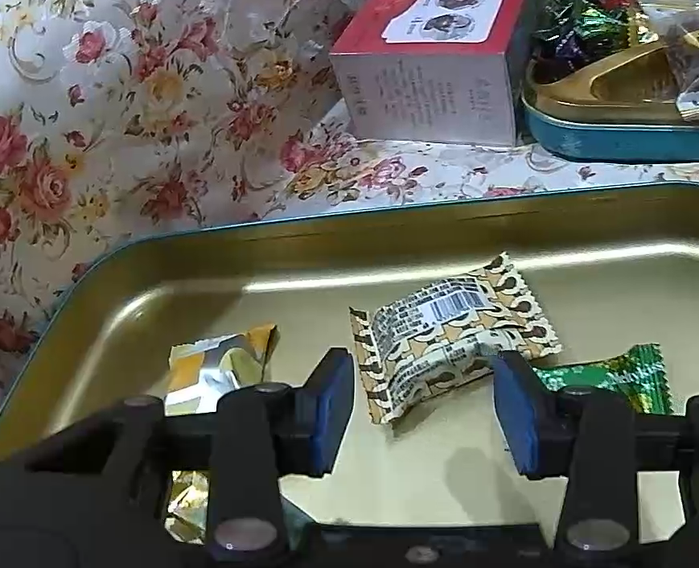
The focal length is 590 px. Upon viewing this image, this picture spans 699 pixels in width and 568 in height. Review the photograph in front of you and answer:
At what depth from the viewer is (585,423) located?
82 mm

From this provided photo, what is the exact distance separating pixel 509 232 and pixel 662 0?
0.520 feet

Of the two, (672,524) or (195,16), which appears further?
(195,16)

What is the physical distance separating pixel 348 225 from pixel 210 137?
11.1cm

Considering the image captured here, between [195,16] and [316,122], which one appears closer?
[195,16]

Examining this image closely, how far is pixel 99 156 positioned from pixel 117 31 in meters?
0.06

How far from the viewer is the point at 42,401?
253mm

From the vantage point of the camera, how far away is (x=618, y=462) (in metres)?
0.07

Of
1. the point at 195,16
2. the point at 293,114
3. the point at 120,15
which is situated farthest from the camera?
the point at 293,114

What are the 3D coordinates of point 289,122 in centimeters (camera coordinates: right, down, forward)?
(-3.9, -10.2, 37.4)

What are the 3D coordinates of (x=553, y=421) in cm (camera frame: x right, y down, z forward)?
(3.3, 2.3, 9.4)

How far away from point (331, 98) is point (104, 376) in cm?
23.3

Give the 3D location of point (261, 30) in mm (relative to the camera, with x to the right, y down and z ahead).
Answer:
(-53, -142, 318)

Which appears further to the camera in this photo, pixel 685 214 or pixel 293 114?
pixel 293 114

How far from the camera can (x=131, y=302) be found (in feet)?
1.00

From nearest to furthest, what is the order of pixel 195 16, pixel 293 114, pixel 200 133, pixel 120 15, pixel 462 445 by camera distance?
1. pixel 462 445
2. pixel 120 15
3. pixel 195 16
4. pixel 200 133
5. pixel 293 114

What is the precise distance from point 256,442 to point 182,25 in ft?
0.83

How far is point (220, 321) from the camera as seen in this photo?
282mm

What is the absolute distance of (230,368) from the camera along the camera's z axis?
0.23 meters

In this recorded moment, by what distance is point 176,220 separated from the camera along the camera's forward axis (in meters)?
0.33

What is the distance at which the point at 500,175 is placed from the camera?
0.30m

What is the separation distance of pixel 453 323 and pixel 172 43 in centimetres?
19.2

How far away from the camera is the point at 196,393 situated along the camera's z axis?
0.23m
